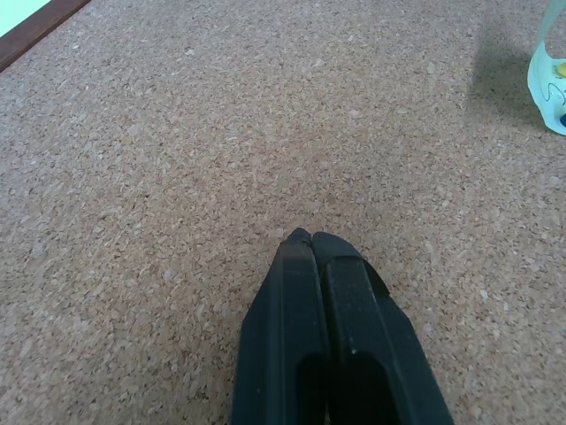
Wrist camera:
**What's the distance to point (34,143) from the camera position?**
0.134 meters.

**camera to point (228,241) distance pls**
0.108 meters.

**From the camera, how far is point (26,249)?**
0.108 meters.

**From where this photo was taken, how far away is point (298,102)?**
0.141 meters.

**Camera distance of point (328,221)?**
0.110 meters.

